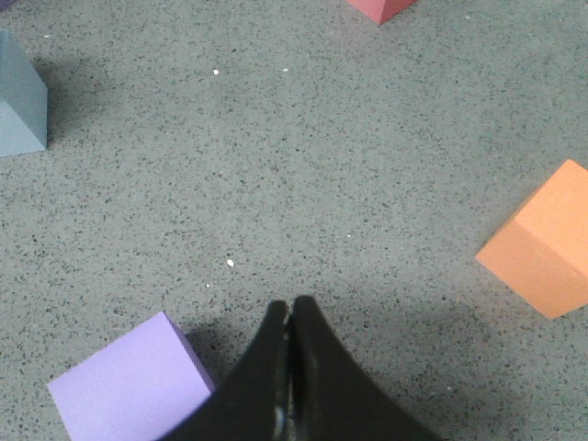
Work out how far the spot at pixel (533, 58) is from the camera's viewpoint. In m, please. About 0.395 metres
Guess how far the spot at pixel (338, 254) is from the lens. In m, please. About 0.309 metres
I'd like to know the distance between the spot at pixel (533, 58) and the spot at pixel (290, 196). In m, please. About 0.252 metres
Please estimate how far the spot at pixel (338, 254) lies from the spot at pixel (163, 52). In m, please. About 0.229 metres
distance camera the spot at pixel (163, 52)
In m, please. About 0.386 metres
